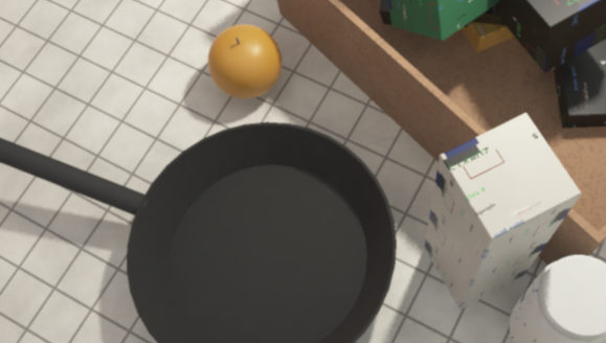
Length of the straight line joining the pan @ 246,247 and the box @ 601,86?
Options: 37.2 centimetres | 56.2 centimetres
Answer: 37.2 centimetres
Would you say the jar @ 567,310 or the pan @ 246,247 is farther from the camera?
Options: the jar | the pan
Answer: the pan
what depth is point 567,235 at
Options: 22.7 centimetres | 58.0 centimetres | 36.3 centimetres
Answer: 58.0 centimetres
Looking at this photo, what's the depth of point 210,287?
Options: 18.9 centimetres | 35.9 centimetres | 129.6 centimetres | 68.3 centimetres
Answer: 68.3 centimetres
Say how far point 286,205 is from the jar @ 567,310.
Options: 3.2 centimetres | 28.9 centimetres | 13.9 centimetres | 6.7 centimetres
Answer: 28.9 centimetres
